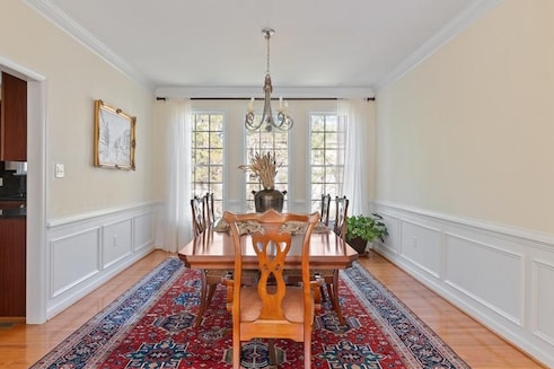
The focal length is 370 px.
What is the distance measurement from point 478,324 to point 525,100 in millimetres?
1784

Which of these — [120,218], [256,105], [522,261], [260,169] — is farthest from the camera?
[256,105]

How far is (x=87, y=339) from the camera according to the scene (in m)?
2.69

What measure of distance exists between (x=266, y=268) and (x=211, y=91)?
455cm

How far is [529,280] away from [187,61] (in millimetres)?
4141

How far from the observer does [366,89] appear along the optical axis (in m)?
5.95

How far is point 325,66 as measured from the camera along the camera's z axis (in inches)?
187

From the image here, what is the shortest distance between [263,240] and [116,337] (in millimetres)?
1680

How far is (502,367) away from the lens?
92.5 inches

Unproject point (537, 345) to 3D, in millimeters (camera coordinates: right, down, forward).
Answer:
(1720, 1066, 2436)

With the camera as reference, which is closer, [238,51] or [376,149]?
[238,51]

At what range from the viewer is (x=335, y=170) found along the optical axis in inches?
239

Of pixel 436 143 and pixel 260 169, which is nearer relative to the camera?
pixel 260 169

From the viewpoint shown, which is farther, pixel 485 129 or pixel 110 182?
pixel 110 182

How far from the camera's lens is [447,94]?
368 centimetres

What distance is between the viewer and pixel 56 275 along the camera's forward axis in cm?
320

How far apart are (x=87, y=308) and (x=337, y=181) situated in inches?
160

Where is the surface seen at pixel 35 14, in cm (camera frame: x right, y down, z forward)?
(-196, -138, 294)

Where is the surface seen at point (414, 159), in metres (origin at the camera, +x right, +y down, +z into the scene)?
(1.68, -0.30, 4.49)

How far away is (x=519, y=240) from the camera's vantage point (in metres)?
2.61

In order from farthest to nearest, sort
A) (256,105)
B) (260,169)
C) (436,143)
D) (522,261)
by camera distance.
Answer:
1. (256,105)
2. (436,143)
3. (260,169)
4. (522,261)

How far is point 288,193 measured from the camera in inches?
238

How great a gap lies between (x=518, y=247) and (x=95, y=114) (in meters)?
4.14
